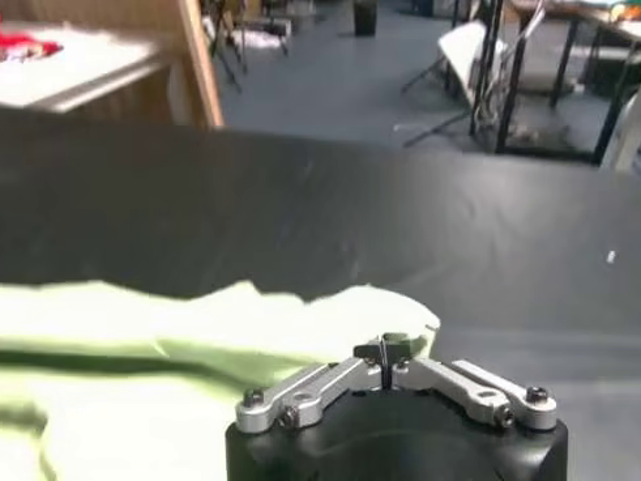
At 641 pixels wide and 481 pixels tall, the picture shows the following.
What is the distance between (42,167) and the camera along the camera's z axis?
0.552m

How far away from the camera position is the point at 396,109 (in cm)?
293.3

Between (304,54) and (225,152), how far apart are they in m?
4.002

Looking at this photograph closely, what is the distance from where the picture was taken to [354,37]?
473.0 centimetres

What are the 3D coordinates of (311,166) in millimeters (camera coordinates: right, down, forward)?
(-10, -89, 523)

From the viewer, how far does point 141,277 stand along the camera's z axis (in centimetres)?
37.8

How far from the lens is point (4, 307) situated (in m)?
0.305

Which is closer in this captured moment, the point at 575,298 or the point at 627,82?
the point at 575,298

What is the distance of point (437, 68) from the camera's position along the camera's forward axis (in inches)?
138.75

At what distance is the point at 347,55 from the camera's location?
4.130m

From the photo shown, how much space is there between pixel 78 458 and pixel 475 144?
2.469 m

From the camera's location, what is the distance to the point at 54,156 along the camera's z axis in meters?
0.574

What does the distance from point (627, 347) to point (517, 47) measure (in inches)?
73.36

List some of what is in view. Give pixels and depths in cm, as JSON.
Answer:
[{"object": "green fabric", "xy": [137, 340], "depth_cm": 28.0}]

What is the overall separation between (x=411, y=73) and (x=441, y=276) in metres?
3.591

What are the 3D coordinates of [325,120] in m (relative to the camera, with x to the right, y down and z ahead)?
(0.040, -0.771, 2.800)

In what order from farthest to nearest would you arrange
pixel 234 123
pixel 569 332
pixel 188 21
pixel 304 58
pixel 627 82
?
1. pixel 304 58
2. pixel 234 123
3. pixel 627 82
4. pixel 188 21
5. pixel 569 332

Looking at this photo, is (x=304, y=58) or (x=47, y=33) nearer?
(x=47, y=33)
